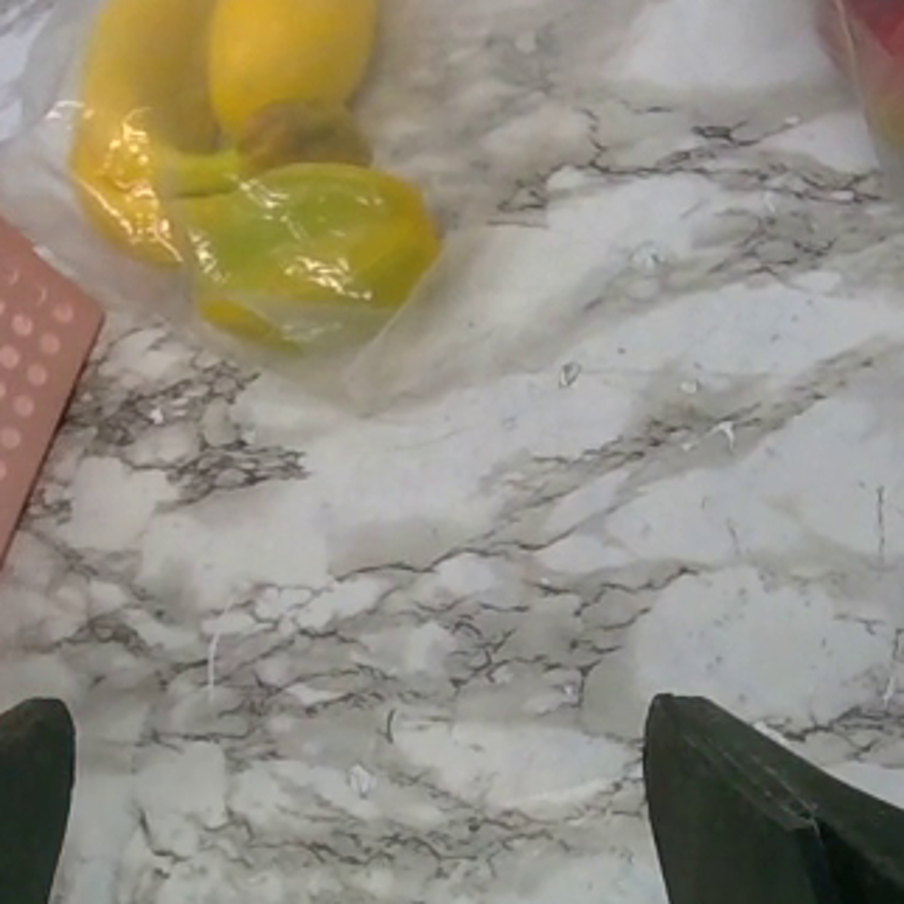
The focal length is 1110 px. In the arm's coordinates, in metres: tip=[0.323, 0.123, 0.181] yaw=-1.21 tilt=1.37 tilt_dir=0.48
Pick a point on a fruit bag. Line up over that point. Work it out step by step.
Fruit bag: at (254, 161)
Where the gripper would land: (714, 898)
Gap right in the image: about -0.113 m
Gap up in the image: about 0.263 m
Image right, in the arm's axes = (cos(yaw), sin(yaw)) = (cos(-1.21), sin(-1.21)) = (0.353, -0.936)
Image up, in the arm's axes = (-sin(yaw), cos(yaw)) = (0.936, 0.353)
Move = gap right * image right + gap up * image up = -0.113 * (0.353, -0.936) + 0.263 * (0.936, 0.353) = (0.206, 0.199) m
Target = tip + move = (0.323, 0.123) + (0.206, 0.199) = (0.529, 0.322) m
Distance to move = sqrt(0.206^2 + 0.199^2) = 0.286 m
Already lined up (within 0.02 m)? 0.286 >= 0.02, so no
